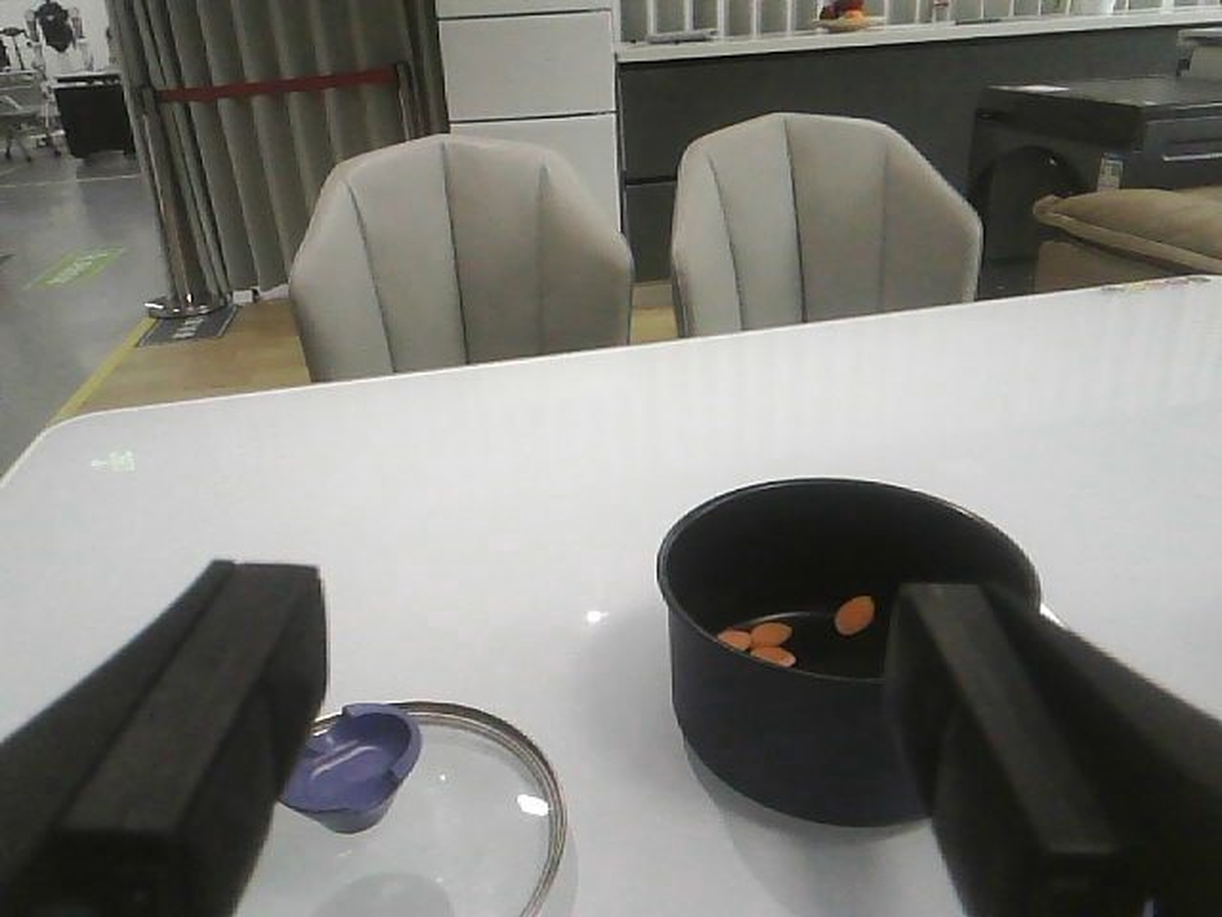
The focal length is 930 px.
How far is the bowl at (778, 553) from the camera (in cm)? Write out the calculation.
Physical size ≈ 17.4 cm
Opposite edges: (732, 785), (900, 488)
Apparent size = sqrt((900 - 732)^2 + (785 - 488)^2) = 341 px
Distance = focal length * physical size / apparent size = 930 * 17.4 / 341 = 47.5 cm
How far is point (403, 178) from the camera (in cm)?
139.0
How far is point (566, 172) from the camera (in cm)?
141.1
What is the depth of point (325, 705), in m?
0.500
